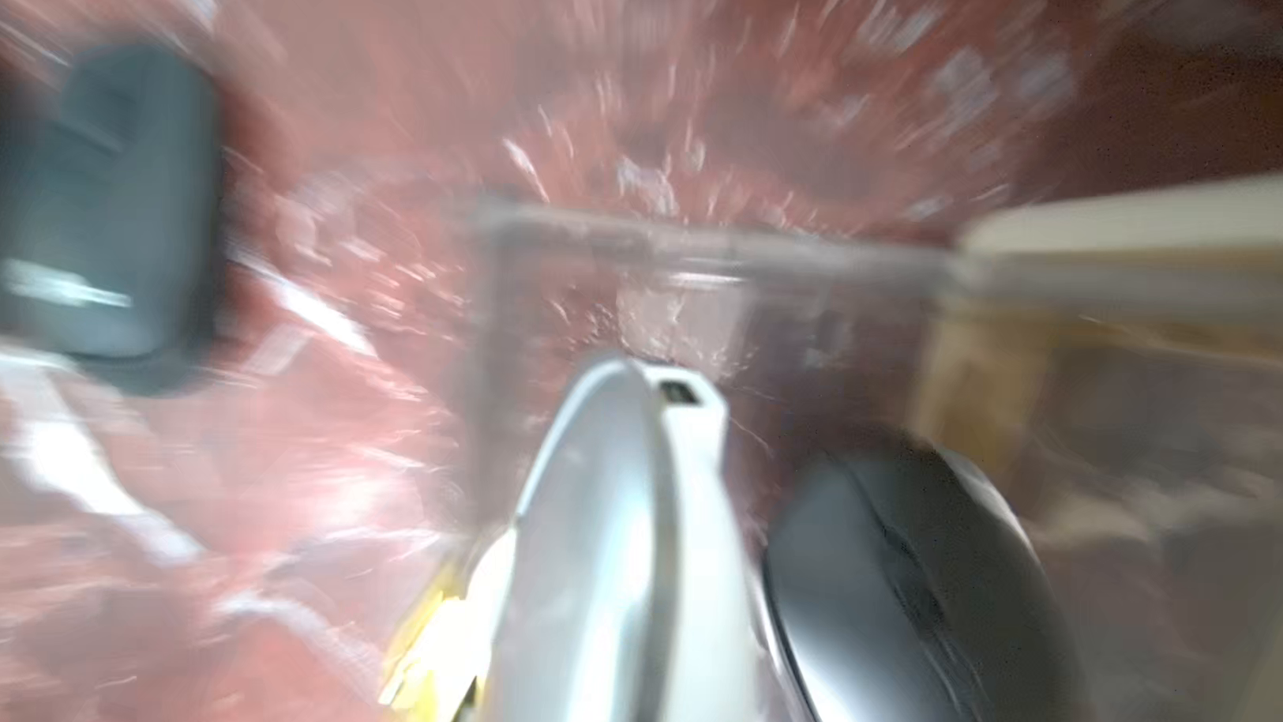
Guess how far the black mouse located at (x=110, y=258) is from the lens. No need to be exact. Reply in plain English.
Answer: The black mouse located at (x=110, y=258) lies at roughly 15 centimetres from the camera.
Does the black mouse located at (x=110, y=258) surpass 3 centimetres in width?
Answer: yes
